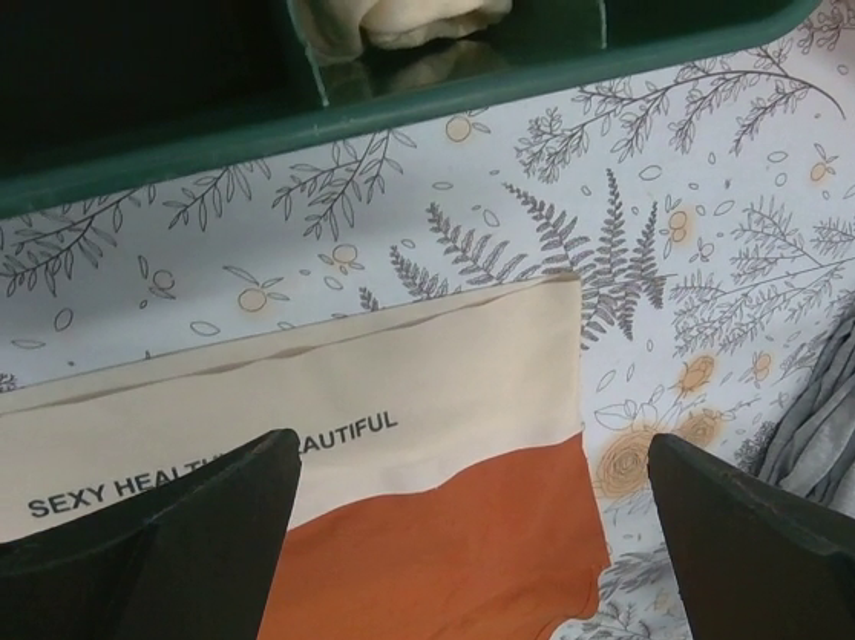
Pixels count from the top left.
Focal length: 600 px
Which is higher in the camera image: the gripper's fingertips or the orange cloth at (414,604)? the gripper's fingertips
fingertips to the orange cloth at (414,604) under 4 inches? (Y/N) N
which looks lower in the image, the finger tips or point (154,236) the finger tips
